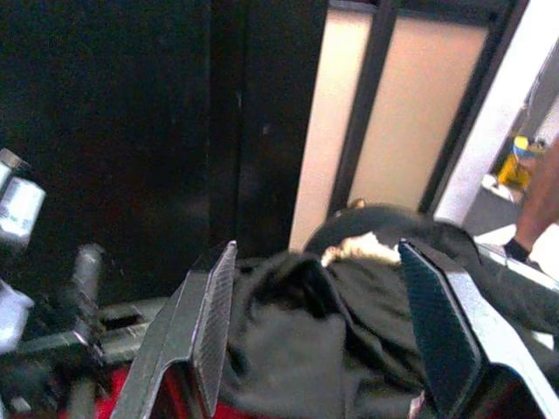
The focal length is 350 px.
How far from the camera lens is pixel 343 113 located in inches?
31.07

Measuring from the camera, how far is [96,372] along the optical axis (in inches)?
6.57

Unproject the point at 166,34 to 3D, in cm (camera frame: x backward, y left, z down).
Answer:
(-28.3, 9.3, -14.0)

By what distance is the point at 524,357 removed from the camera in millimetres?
66

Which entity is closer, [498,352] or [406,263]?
[498,352]

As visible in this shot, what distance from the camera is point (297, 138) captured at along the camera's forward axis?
406mm

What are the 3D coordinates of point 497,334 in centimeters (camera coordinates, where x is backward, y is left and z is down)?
(-7.0, -4.3, 2.6)

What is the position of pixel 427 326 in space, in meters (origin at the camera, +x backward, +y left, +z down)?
(-0.087, -0.036, 0.030)

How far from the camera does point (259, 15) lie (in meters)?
0.311

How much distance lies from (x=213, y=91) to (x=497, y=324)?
30.9cm

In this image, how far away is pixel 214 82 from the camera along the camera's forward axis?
325 millimetres

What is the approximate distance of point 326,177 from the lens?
85.5 centimetres

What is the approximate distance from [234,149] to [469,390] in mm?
332

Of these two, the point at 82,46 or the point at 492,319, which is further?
the point at 82,46

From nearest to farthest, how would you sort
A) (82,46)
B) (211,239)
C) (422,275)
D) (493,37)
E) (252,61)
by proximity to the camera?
1. (422,275)
2. (82,46)
3. (252,61)
4. (211,239)
5. (493,37)

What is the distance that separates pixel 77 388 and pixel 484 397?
16.8 cm

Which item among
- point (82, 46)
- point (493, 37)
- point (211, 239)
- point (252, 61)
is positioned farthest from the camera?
point (493, 37)

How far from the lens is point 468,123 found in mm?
882

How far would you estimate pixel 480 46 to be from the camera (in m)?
0.836

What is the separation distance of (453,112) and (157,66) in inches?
32.21

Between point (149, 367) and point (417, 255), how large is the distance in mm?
72

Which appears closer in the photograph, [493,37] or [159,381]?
[159,381]

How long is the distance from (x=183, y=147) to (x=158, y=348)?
300 mm
